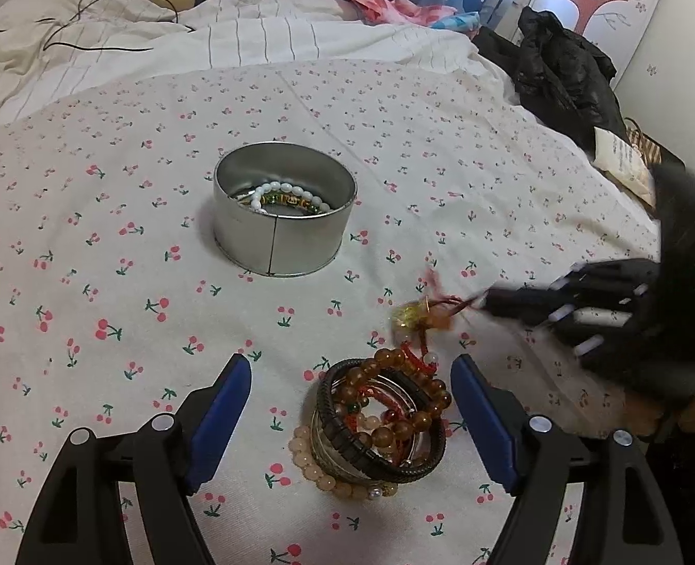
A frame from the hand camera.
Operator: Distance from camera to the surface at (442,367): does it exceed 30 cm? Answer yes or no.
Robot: No.
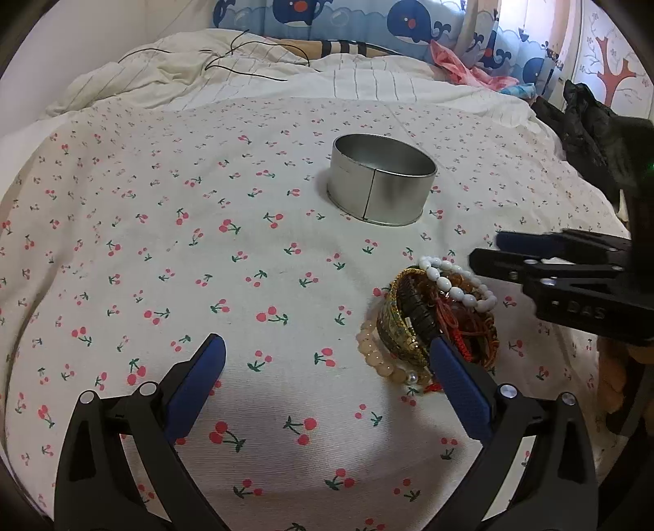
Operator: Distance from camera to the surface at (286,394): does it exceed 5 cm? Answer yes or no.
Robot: Yes.
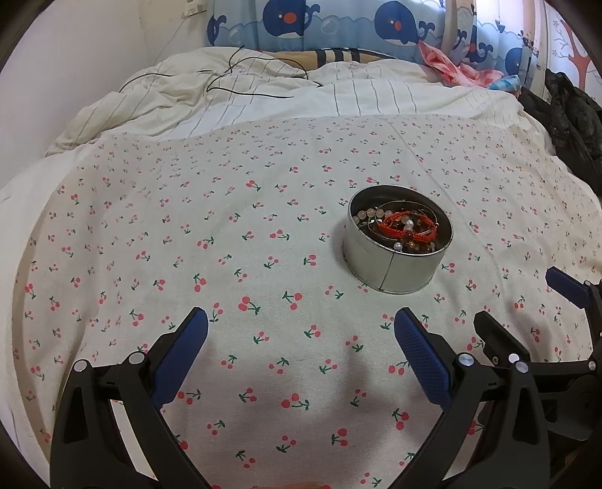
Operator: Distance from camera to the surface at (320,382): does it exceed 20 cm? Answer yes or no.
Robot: No.
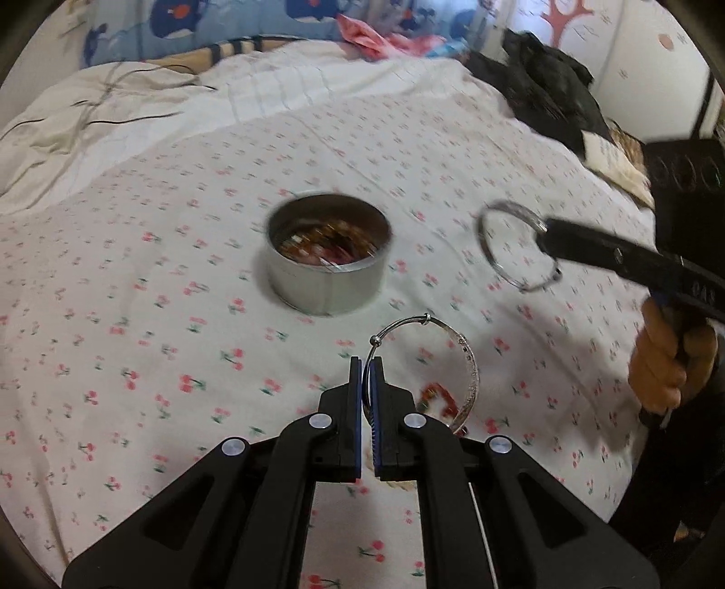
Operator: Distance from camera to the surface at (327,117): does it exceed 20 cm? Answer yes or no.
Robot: Yes.
